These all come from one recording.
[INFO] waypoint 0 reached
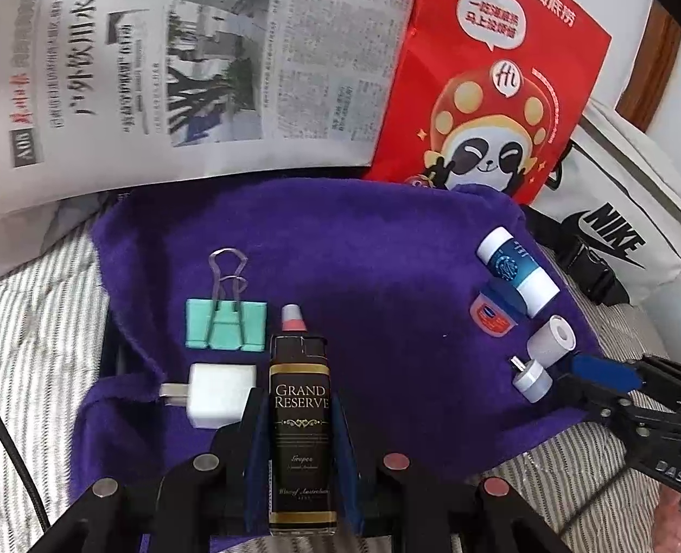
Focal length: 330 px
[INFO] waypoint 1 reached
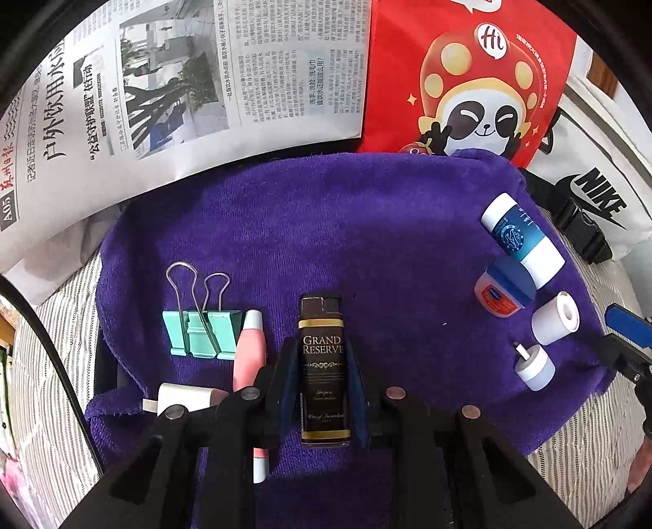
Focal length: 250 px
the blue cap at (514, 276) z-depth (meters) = 0.11
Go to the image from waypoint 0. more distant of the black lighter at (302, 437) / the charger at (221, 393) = charger
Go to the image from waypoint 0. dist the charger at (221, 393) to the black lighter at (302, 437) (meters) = 0.04
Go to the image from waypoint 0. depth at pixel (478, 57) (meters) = 0.20
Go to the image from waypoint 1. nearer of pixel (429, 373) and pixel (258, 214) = pixel (429, 373)
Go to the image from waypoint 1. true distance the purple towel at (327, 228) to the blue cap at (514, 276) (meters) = 0.12
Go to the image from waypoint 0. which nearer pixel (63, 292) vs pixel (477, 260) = pixel (63, 292)
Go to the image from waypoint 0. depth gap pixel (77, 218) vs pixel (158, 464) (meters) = 0.08
